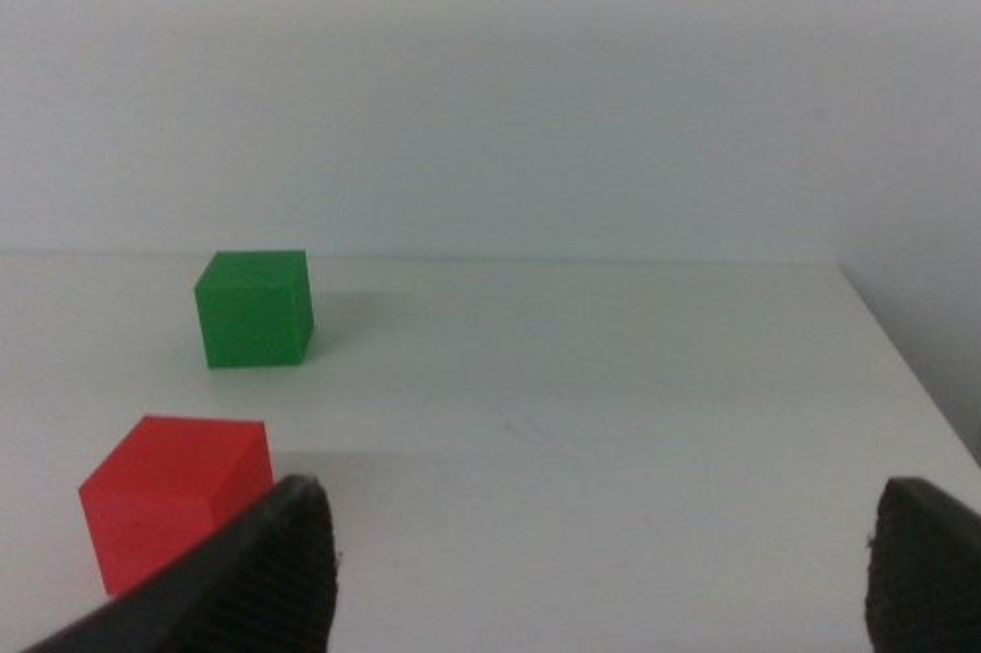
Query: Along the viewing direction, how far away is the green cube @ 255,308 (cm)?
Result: ~49.5 cm
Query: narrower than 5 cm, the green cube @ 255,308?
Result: no
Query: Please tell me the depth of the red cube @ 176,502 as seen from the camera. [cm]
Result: ~33.1 cm
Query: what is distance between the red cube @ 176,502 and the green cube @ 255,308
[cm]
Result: ~18.0 cm
